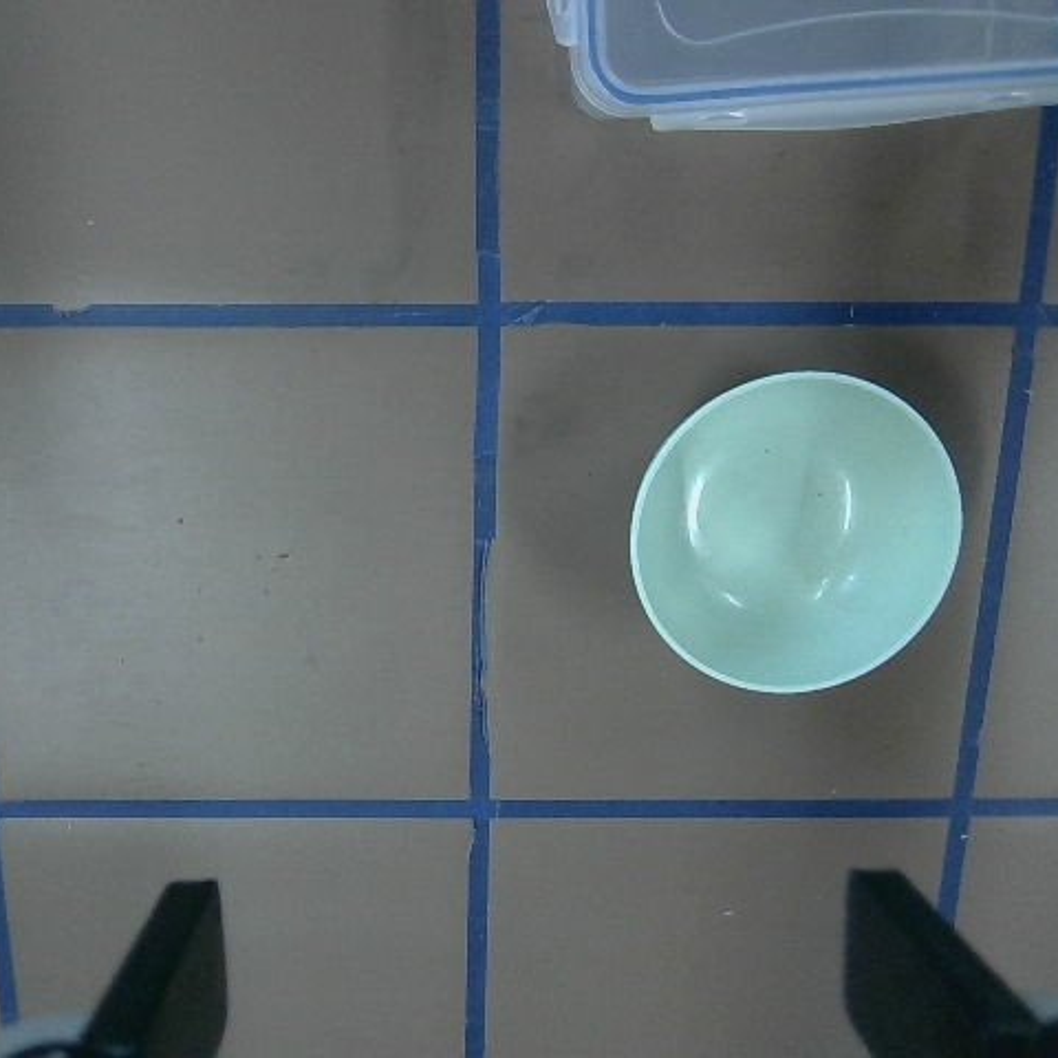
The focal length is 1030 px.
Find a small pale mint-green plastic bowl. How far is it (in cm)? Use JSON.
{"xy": [796, 512], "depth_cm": 46.2}
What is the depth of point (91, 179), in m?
0.434
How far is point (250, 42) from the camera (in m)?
0.421
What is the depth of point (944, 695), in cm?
49.0
